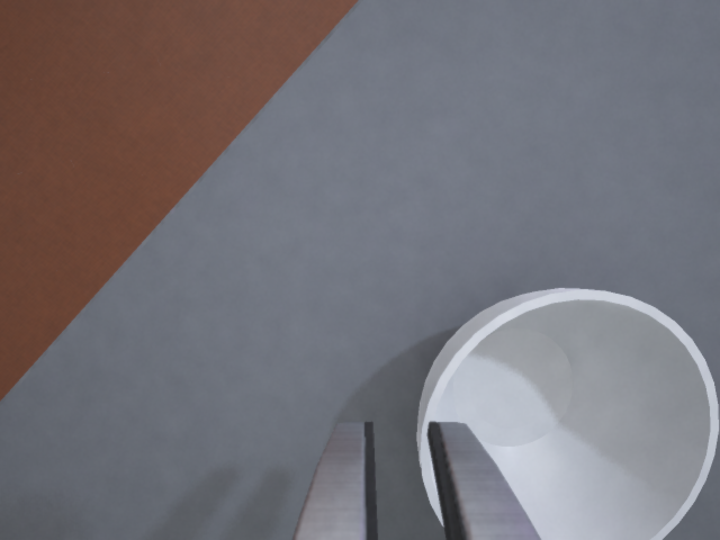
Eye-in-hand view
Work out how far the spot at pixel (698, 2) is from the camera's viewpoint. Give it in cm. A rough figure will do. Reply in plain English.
In camera coordinates, the spot at pixel (698, 2) has a depth of 15 centimeters.
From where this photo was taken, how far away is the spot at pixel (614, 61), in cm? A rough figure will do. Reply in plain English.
The spot at pixel (614, 61) appears at a camera distance of 15 centimeters.
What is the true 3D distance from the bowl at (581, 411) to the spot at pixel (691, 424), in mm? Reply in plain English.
From the bowl at (581, 411) to the spot at pixel (691, 424) it is 37 millimeters.
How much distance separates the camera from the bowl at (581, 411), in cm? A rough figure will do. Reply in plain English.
The bowl at (581, 411) appears at a camera distance of 16 centimeters.
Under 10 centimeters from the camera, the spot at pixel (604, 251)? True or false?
False.
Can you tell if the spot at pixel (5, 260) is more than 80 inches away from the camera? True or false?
False.
